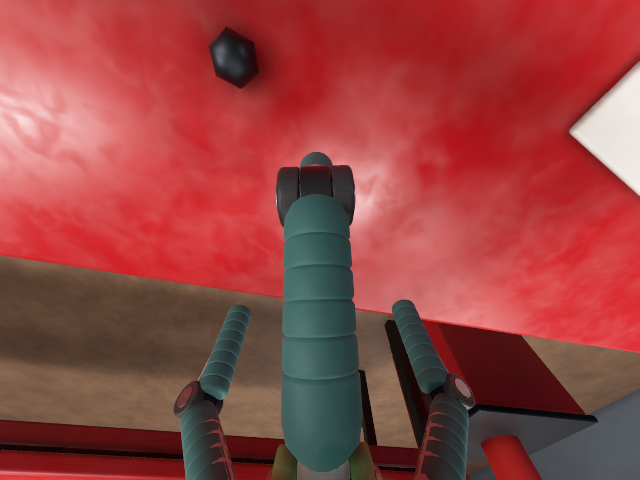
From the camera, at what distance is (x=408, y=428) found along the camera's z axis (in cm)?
273.3

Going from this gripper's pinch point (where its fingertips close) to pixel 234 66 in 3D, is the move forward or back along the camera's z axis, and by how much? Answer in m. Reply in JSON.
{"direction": "forward", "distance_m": 0.029}

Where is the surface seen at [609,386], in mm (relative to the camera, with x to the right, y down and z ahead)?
(2763, 1398, 2256)

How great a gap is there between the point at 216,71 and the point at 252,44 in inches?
1.24

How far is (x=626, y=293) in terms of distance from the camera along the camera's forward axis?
0.320 metres

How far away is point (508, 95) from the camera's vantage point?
191 mm

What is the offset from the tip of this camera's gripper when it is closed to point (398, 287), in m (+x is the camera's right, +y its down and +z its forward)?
(0.102, 0.044, 0.175)

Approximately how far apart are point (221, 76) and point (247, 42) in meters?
0.029

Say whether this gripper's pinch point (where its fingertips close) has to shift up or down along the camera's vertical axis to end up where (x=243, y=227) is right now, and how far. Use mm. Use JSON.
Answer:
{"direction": "up", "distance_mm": 31}

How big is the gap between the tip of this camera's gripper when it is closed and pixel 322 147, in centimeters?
12.8

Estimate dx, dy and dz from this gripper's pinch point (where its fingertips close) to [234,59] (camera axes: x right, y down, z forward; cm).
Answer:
(-5.7, -13.9, 2.7)

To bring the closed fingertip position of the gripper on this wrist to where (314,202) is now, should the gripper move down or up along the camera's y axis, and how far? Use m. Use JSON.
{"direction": "up", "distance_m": 0.025}

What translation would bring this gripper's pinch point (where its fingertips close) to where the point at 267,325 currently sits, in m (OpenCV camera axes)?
(-0.374, 0.590, 1.550)

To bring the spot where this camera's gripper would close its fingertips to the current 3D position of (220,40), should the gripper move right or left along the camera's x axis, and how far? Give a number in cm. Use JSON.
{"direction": "left", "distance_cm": 6.5}

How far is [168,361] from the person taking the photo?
6.263 feet

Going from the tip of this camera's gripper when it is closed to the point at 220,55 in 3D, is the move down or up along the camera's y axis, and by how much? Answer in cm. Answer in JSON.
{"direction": "up", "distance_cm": 14.1}

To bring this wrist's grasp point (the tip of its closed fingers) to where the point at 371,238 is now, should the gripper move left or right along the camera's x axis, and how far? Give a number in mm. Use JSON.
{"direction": "right", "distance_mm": 58}

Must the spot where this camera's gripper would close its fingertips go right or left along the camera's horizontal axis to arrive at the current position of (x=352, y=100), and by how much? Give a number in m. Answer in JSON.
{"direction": "right", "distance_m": 0.026}

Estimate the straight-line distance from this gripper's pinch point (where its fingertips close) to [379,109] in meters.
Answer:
0.149

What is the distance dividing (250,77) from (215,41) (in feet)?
0.091
